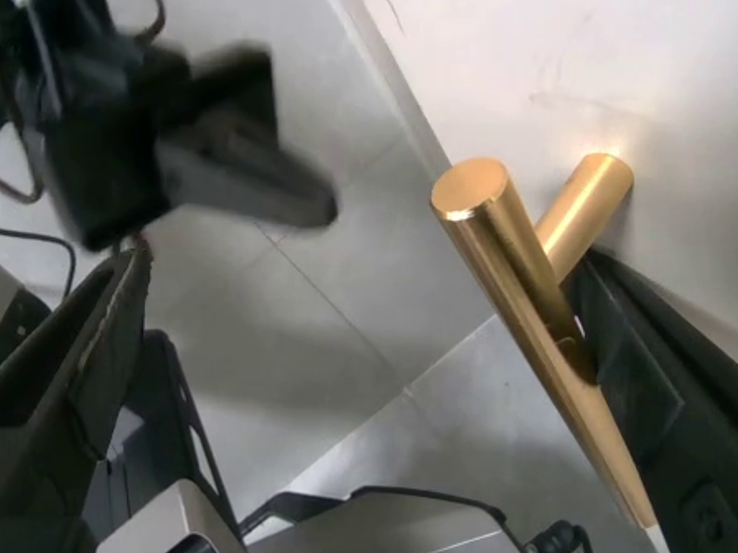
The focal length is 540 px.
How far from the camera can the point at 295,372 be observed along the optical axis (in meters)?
0.812

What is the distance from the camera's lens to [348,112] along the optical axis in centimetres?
58.4

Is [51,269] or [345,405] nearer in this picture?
[51,269]

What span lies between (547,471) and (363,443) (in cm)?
30.0

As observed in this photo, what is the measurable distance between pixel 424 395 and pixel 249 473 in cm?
33.2

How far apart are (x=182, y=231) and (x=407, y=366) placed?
0.446 m

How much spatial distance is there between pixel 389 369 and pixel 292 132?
0.448m

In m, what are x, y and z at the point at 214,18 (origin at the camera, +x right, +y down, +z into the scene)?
(-0.141, -0.236, 0.481)

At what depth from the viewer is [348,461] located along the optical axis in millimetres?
903

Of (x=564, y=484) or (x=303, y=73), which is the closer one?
(x=303, y=73)

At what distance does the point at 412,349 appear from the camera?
0.873m

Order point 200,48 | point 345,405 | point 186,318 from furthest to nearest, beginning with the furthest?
1. point 345,405
2. point 186,318
3. point 200,48

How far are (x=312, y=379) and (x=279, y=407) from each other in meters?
0.074

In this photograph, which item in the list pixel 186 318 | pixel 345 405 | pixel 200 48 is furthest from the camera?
pixel 345 405

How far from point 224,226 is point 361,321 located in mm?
266

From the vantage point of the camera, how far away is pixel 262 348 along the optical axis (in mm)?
757

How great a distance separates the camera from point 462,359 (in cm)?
89.5

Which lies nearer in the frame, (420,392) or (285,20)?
(285,20)

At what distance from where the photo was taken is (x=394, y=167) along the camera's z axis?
0.648 metres

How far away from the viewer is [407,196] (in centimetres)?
68.2

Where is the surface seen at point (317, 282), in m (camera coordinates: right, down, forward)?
(-0.071, 0.007, 0.717)

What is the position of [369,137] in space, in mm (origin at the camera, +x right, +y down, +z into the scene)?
(-1, -157, 611)

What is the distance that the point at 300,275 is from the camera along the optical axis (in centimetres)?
70.1
